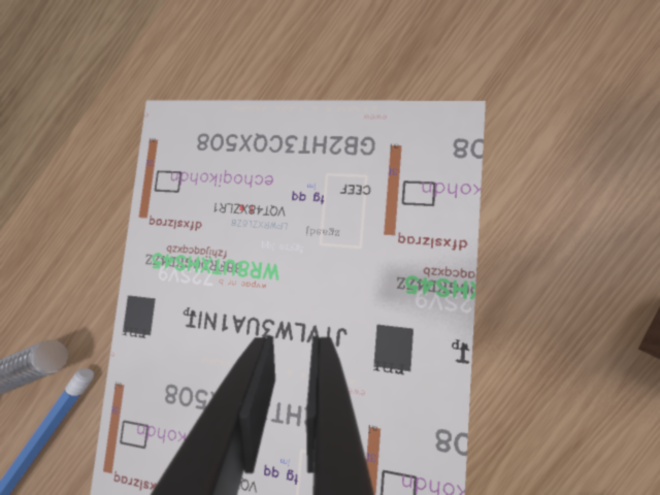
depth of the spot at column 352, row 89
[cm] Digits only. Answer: 17.6
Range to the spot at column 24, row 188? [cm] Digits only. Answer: 100.7
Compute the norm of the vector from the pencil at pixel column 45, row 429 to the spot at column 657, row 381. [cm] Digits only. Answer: 32.8
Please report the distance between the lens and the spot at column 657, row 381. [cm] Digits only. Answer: 14.1
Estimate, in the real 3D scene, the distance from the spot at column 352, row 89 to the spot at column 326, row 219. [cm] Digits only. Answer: 7.9
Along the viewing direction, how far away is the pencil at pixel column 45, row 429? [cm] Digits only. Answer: 17.6
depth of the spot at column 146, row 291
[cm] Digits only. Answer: 18.4
